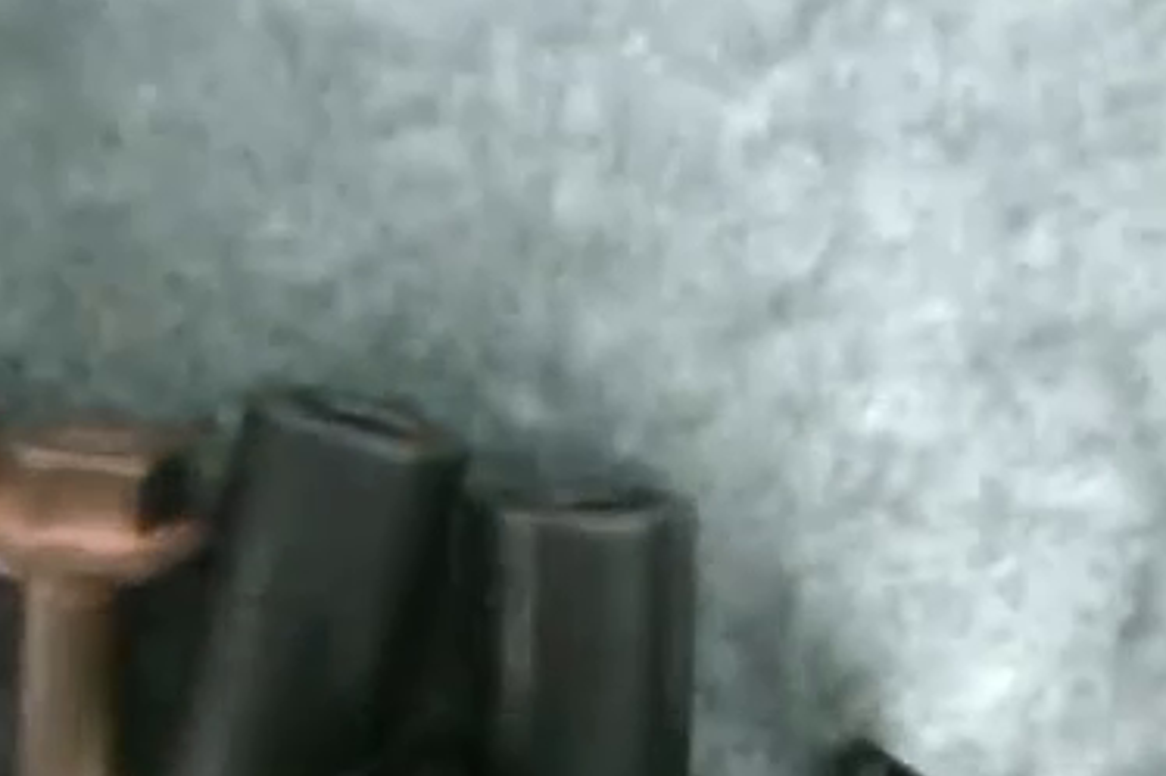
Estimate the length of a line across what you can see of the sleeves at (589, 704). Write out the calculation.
True span ≈ 1.7 cm
Endpoints: (478, 704), (693, 704)
Apparent span = 693 − 478 = 215 px
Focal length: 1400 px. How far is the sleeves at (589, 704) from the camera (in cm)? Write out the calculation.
Depth = focal length × true span / apparent span = 1400 × 1.7 / 215 = 11.1 cm
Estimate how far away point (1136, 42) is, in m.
0.107
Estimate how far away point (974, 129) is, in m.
0.108
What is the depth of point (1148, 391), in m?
0.111
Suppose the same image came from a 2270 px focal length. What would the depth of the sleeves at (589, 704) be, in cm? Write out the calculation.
Depth = focal length × true span / apparent span = 2270 × 1.7 / 215 = 17.9 cm
